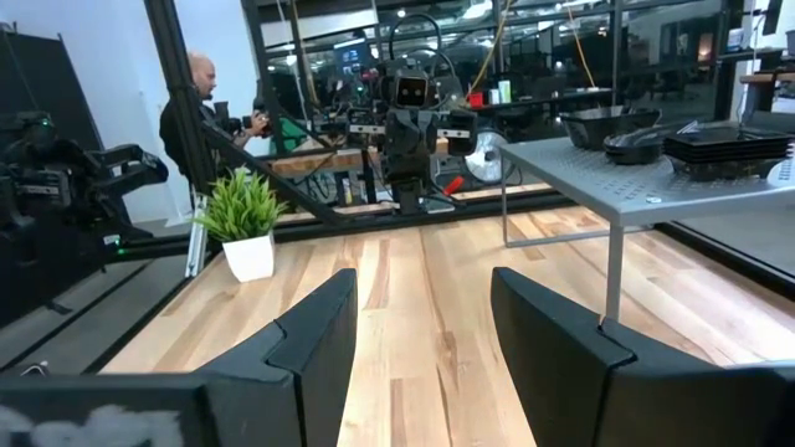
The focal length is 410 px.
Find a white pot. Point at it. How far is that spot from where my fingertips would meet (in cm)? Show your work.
Where the fingertips would meet: pixel (434, 289), depth ≈ 10.9 cm
White pot: pixel (250, 253), depth ≈ 59.4 cm
Ahead = object depth - fingertip depth = 59.4 - 10.9 = 48.5 cm
Right of the fingertips ≈ -22.4 cm
Down from the fingertips ≈ 3.0 cm
Distance = √(ahead² + right² + down²) = √(48.5² + (-22.4)² + 3.0²) = 53.5 cm
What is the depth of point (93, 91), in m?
3.270
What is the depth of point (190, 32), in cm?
346.0
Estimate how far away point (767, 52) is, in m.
3.204
